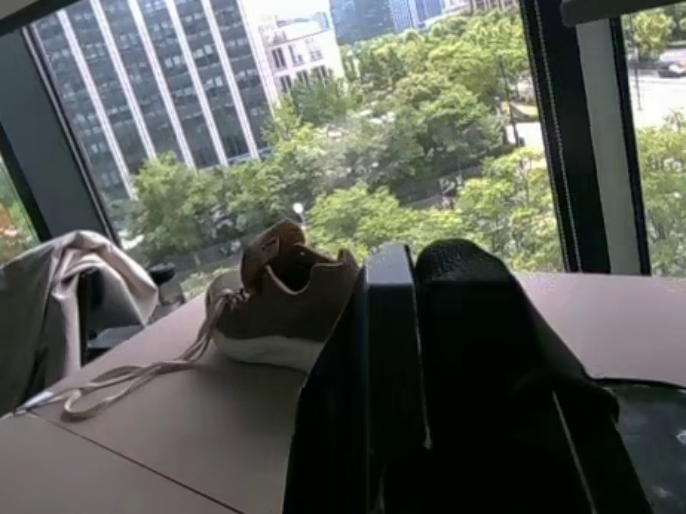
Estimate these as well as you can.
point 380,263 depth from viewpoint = 0.082 meters.
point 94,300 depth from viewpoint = 1.007 meters.
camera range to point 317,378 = 0.068 meters.
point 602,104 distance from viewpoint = 0.733 meters.
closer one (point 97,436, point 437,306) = Point 437,306.
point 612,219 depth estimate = 0.747 meters.
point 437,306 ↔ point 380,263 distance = 0.014 meters.
